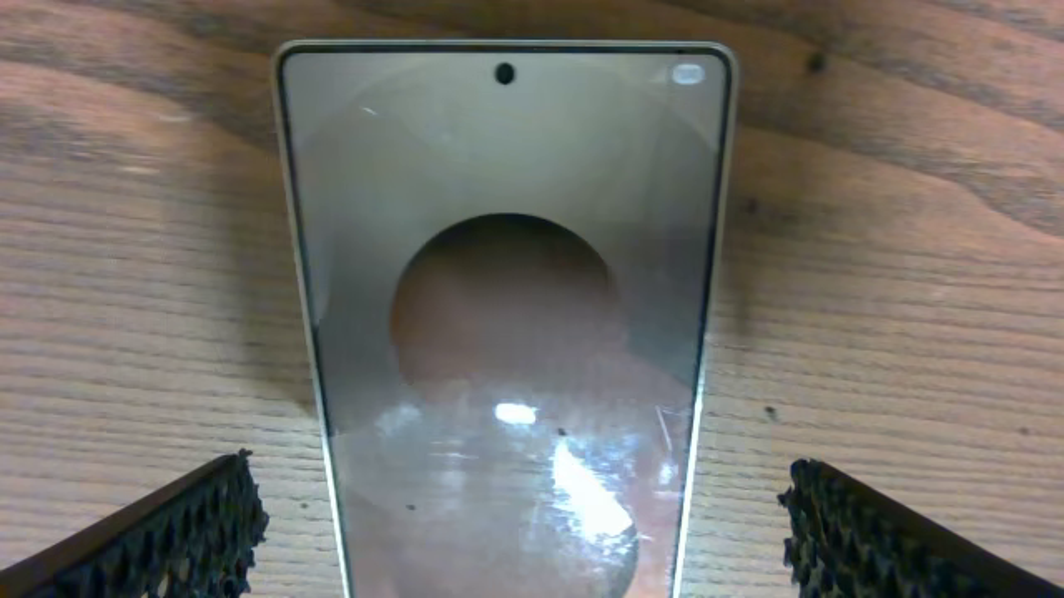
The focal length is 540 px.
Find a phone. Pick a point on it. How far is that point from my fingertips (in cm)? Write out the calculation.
Where the fingertips would meet: at (530, 491), depth ≈ 9.5 cm
Phone: at (507, 165), depth ≈ 9.7 cm
Ahead = object depth − fingertip depth = 9.7 − 9.5 = 0.2 cm
Right of the fingertips ≈ -0.4 cm
Down from the fingertips ≈ -5.8 cm
Straight-line distance = √(ahead² + right² + down²) = √(0.2² + (-0.4)² + (-5.8)²) = 5.8 cm
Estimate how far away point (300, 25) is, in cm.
9.5
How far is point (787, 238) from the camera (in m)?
0.112
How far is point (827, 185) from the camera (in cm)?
10.9
